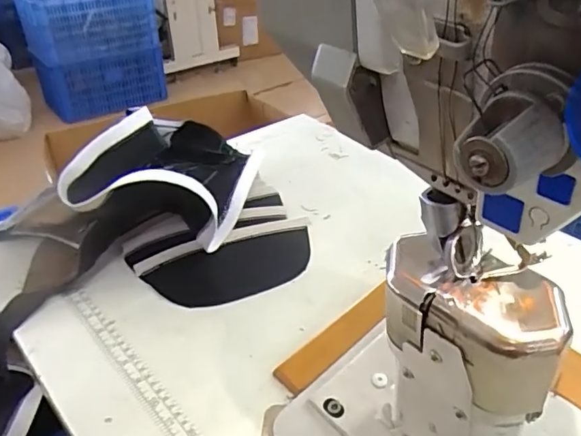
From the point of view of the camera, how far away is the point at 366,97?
19.6 centimetres

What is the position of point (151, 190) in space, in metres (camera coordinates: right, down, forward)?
(-0.122, -0.024, 0.462)

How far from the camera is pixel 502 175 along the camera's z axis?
0.118m

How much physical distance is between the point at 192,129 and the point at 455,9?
536mm

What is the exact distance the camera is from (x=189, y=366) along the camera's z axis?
1.498 ft

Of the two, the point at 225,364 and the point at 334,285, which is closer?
the point at 225,364

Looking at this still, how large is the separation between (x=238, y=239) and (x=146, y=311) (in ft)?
0.410

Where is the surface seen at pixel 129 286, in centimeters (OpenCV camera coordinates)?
(-16.4, 7.0, 53.6)

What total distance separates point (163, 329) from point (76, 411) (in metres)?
0.103

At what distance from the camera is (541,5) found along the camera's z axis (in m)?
0.119

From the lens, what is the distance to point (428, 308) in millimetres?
256

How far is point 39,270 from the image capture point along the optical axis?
1.776 ft

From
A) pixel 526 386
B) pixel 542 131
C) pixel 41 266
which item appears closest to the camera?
pixel 542 131

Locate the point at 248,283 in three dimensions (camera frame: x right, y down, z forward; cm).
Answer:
(-4.2, 6.7, 53.0)

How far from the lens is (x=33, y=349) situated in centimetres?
47.2

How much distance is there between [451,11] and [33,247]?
0.546 m

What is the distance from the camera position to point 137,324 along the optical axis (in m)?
0.496

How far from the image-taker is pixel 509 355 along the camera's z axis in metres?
0.232

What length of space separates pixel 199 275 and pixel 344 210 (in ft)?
0.640

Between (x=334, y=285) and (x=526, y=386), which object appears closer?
(x=526, y=386)

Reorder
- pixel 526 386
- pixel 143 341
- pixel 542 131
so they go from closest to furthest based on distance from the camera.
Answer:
pixel 542 131
pixel 526 386
pixel 143 341

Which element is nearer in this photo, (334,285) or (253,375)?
(253,375)

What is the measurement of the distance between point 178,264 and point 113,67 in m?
2.352
